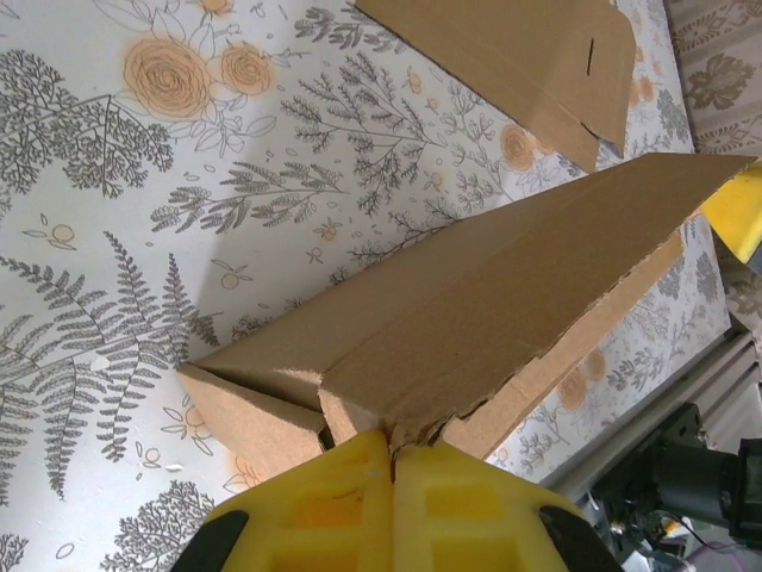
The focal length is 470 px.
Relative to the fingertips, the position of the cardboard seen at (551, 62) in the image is higher.
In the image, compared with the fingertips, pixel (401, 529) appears lower.
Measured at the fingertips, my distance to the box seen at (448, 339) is 2.7 centimetres.
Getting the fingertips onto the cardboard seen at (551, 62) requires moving 14.2 centimetres to the right, 7.2 centimetres up and 37.8 centimetres forward.
